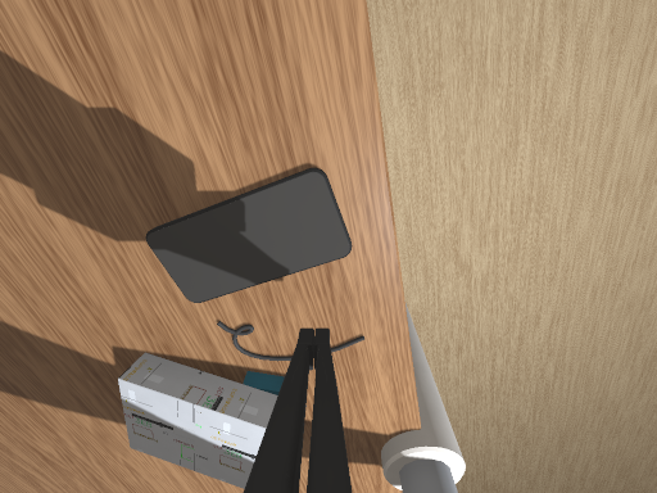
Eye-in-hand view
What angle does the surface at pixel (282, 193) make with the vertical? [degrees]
90°

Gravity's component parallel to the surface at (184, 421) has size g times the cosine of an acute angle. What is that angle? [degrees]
80°

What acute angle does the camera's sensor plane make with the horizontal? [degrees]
26°

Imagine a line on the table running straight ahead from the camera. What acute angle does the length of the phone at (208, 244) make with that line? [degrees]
67°

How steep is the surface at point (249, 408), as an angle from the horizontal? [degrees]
90°

